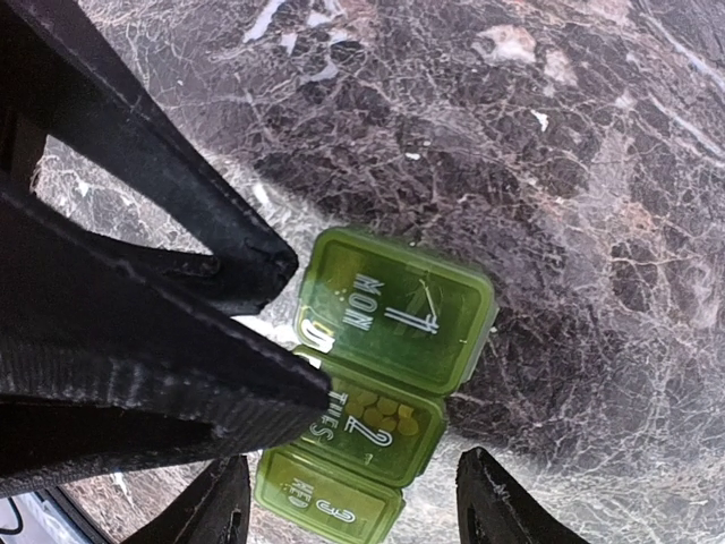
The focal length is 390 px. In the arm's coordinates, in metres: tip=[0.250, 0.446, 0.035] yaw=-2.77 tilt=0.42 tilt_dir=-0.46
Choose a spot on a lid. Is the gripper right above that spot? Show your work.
Lid: pixel (406, 314)
Going straight down, the gripper lands at: (353, 469)
Error right in the picture: about 0.013 m
Error up in the picture: about 0.044 m
Picture right, in the arm's axes = (cos(yaw), sin(yaw)) = (cos(-2.77), sin(-2.77)) = (-0.932, -0.363)
Picture up, in the arm's axes = (-sin(yaw), cos(yaw)) = (0.363, -0.932)
Move = error right * picture right + error up * picture up = 0.013 * (-0.932, -0.363) + 0.044 * (0.363, -0.932) = (0.004, -0.046) m
New position = tip + move = (0.250, 0.446) + (0.004, -0.046) = (0.254, 0.400) m
Distance to move = sqrt(0.004^2 + (-0.046)^2) = 0.046 m
Lined up (within 0.02 m)? 0.046 >= 0.02, so no
